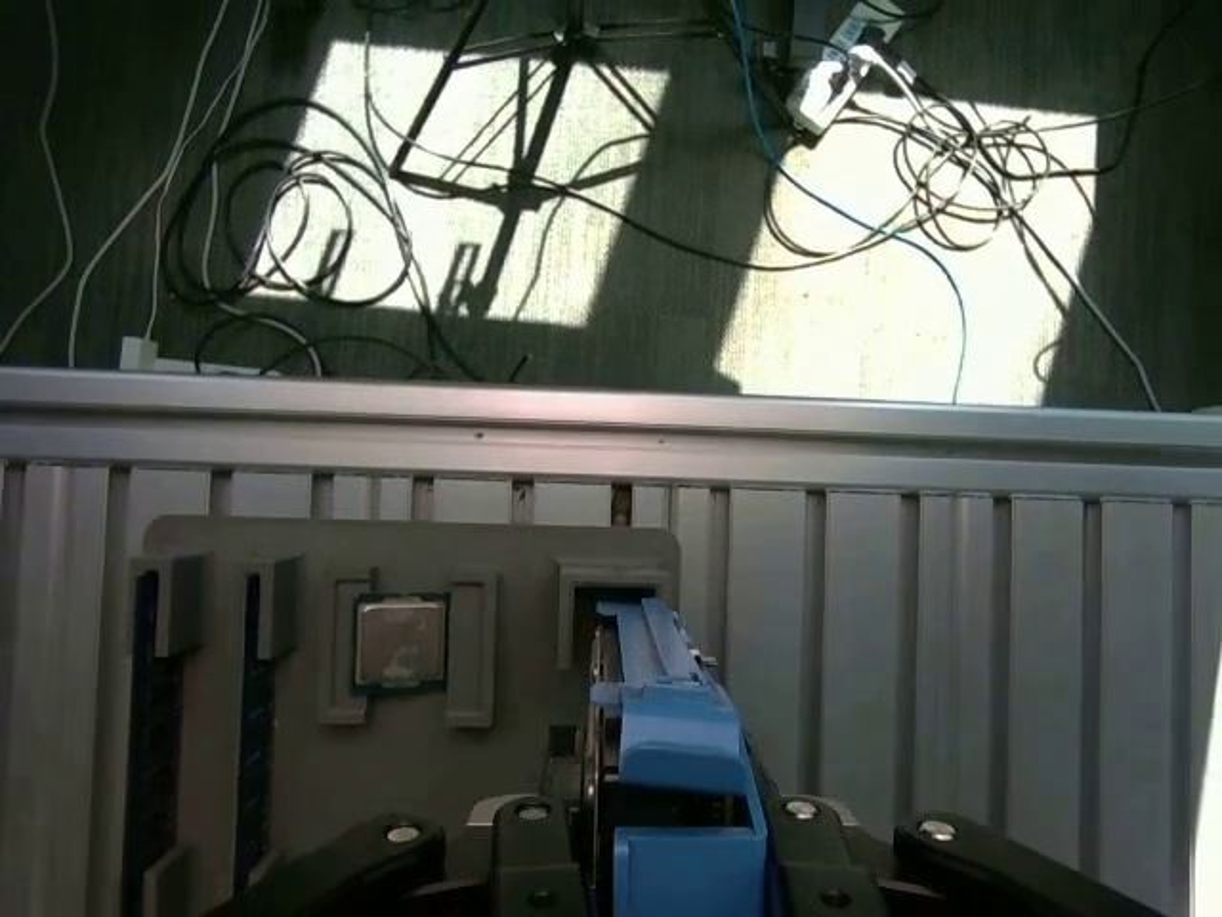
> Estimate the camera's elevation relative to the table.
30.6 centimeters.
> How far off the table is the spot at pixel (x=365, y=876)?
21.0 centimeters.
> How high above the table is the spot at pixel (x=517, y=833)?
20.3 centimeters.
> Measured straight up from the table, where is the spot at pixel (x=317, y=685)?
1.6 centimeters.
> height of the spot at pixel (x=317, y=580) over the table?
1.6 centimeters.
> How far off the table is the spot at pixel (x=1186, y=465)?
0.0 centimeters.
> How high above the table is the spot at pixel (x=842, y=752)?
0.0 centimeters.
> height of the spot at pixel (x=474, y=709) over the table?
1.8 centimeters.
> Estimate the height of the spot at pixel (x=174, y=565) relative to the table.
2.9 centimeters.
